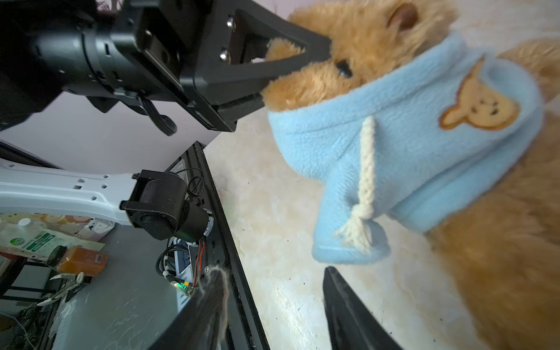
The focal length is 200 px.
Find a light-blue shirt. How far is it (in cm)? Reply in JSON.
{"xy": [438, 166], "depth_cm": 9.7}
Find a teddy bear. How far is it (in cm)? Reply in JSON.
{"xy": [417, 120], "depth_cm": 9.3}
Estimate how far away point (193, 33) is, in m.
0.12
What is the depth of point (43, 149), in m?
0.48
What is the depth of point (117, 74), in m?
0.13
